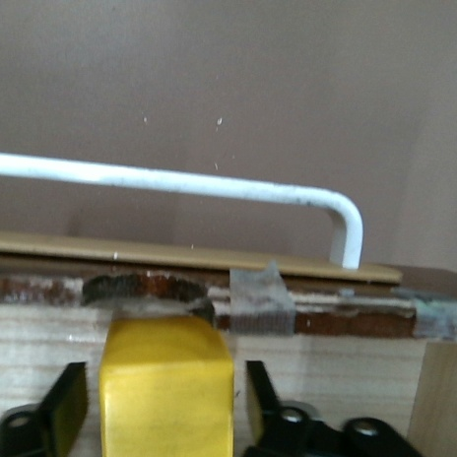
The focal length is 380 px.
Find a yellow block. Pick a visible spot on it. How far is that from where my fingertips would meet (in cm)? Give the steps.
Where the fingertips would meet: pixel (166, 376), depth: about 16.4 cm
Yellow block: pixel (165, 369), depth: about 12.7 cm
Forward = object depth - fingertip depth = 12.7 - 16.4 = -3.7 cm
Right of the fingertips: about 0.2 cm
Down from the fingertips: about -1.6 cm
Total distance = sqrt(forward^2 + right^2 + down^2) = sqrt((-3.7)^2 + 0.2^2 + (-1.6)^2) = 4.0 cm
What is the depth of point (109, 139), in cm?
27.5
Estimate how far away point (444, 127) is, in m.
0.300
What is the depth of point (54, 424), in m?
0.118
